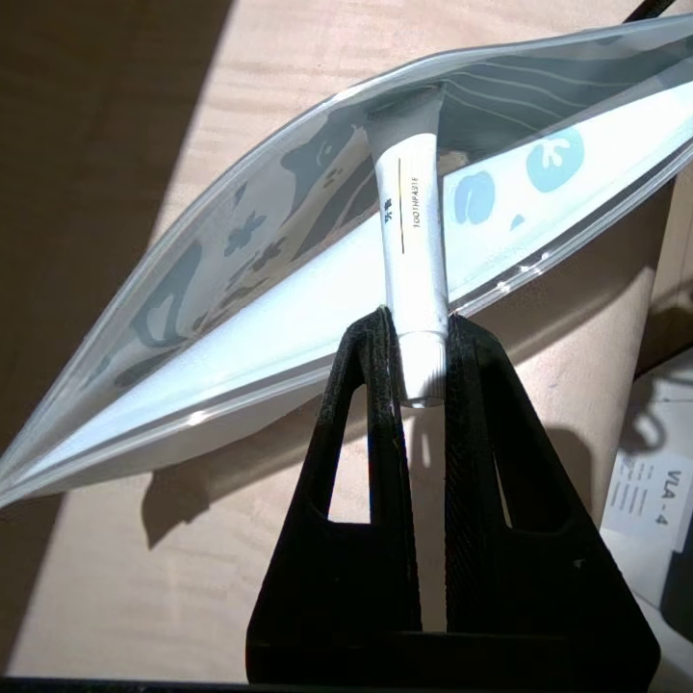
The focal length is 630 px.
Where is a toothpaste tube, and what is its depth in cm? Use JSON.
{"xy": [411, 241], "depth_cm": 12.2}
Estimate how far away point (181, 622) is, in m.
0.250
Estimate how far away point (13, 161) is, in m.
0.305
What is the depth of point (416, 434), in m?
0.244
